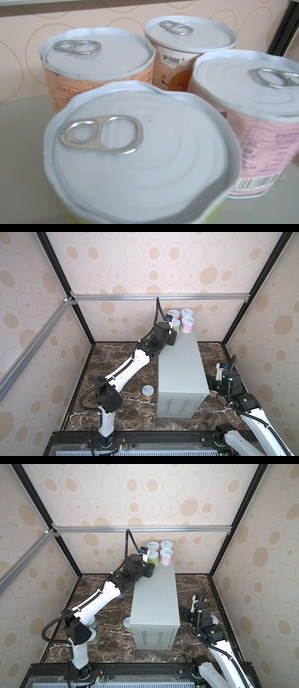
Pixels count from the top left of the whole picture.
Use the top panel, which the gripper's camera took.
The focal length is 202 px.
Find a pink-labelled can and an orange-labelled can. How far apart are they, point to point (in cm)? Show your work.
Pink-labelled can: at (267, 134), depth ~ 9.7 cm
Orange-labelled can: at (96, 63), depth ~ 12.0 cm
Difference in the image plane ~ 9.6 cm
Depth difference = 12.0 - 9.7 = 2.3 cm
Straight-line distance = sqrt(difference in the image plane**2 + depth difference**2) = sqrt(9.6**2 + 2.3**2) = 9.9 cm
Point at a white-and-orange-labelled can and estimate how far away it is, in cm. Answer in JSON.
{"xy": [189, 38], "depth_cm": 15.7}
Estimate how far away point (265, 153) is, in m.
0.106
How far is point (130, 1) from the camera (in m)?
0.325
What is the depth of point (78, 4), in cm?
29.9
